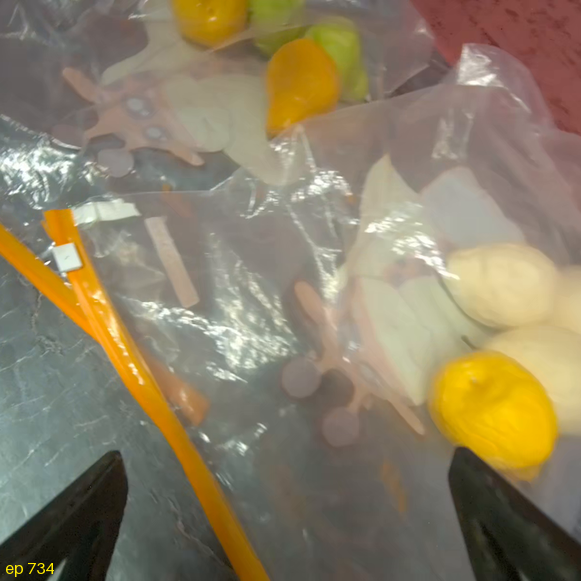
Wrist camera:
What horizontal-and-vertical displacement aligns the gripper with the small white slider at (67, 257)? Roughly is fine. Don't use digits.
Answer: twelve centimetres left, two centimetres up
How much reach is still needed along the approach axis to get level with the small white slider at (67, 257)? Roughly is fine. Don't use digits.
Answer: ten centimetres
